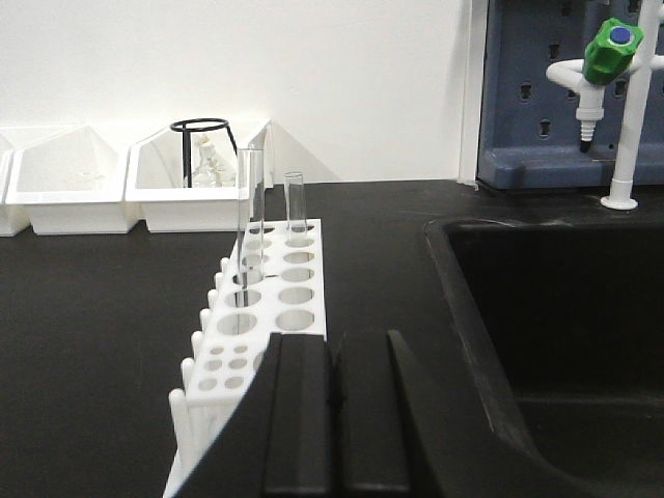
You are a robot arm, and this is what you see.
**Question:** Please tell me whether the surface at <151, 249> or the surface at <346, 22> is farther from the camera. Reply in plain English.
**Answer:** From the camera's viewpoint, the farther of the surface at <151, 249> and the surface at <346, 22> is the surface at <346, 22>.

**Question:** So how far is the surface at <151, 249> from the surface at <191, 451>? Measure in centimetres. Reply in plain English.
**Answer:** The Euclidean distance from the surface at <151, 249> to the surface at <191, 451> measures 40 cm.

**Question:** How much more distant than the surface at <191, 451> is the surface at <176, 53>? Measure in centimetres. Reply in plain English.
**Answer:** Relative to the camera, the surface at <176, 53> is deeper than the surface at <191, 451> by 52 cm.

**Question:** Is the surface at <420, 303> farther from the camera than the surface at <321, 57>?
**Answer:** no

